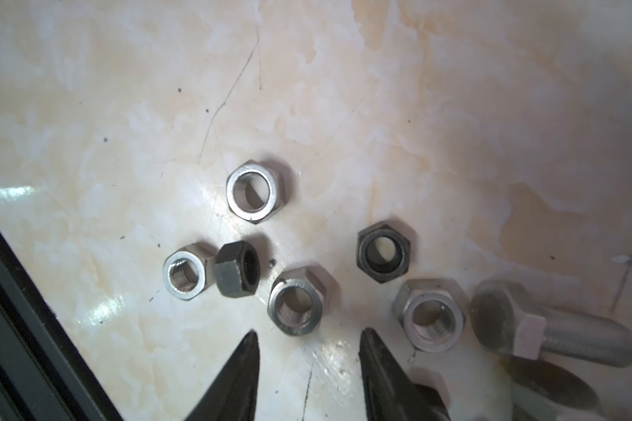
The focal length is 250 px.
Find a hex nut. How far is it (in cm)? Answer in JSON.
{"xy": [237, 266], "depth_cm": 10.0}
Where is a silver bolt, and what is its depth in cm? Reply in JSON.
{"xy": [520, 328], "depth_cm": 8.3}
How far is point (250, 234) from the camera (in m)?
0.120
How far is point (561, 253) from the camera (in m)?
0.101
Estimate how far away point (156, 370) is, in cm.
13.0
